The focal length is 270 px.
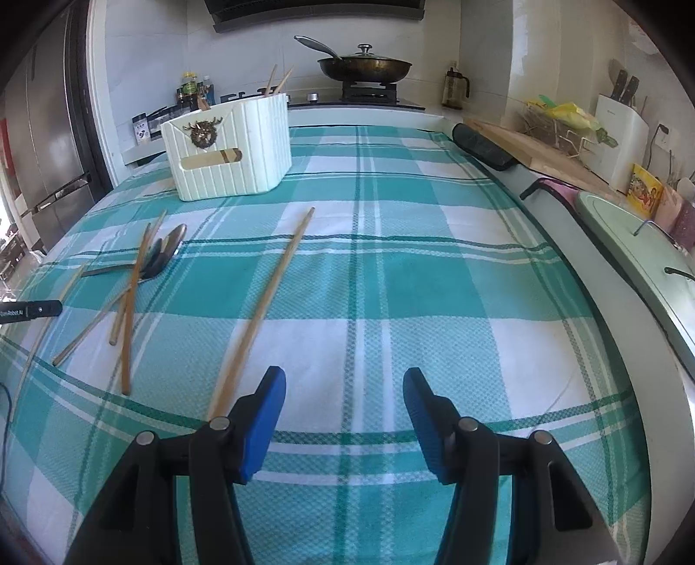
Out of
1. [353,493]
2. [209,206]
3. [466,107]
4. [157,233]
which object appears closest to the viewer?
[353,493]

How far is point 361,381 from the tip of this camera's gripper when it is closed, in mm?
21

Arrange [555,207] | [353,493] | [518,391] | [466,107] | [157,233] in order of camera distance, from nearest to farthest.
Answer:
[353,493], [518,391], [555,207], [157,233], [466,107]

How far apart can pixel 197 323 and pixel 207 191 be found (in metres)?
0.225

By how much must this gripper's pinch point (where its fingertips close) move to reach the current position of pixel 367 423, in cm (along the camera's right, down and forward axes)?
(1.2, 2.7, -0.1)

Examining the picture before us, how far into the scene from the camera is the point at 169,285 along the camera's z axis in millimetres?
199

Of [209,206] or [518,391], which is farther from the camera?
[209,206]

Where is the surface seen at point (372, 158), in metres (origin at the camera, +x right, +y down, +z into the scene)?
(0.049, -0.237, 0.400)

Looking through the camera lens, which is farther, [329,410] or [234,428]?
[329,410]

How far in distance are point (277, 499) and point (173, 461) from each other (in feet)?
0.212

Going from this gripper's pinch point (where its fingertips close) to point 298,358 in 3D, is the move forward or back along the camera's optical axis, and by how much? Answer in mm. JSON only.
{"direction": "forward", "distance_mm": 27}

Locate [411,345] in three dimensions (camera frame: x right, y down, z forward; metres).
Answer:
(0.043, 0.028, 0.161)

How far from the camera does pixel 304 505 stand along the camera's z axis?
98mm

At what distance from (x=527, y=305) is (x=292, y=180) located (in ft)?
1.053

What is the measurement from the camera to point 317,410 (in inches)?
5.27

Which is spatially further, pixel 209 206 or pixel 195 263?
pixel 209 206

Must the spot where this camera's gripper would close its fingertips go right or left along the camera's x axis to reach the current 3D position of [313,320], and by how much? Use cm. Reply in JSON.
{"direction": "left", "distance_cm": 2.0}

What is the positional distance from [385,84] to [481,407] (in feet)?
3.098

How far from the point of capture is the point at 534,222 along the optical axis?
0.814ft

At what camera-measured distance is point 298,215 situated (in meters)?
0.269

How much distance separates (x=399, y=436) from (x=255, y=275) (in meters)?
0.157

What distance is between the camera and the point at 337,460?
0.115 meters

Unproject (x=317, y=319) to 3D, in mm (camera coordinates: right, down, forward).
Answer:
(-17, 12, 176)

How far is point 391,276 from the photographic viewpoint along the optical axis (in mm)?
203

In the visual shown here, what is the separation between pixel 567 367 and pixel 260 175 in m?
0.369

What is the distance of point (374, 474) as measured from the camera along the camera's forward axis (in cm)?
10.9

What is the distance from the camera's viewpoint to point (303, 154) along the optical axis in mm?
417
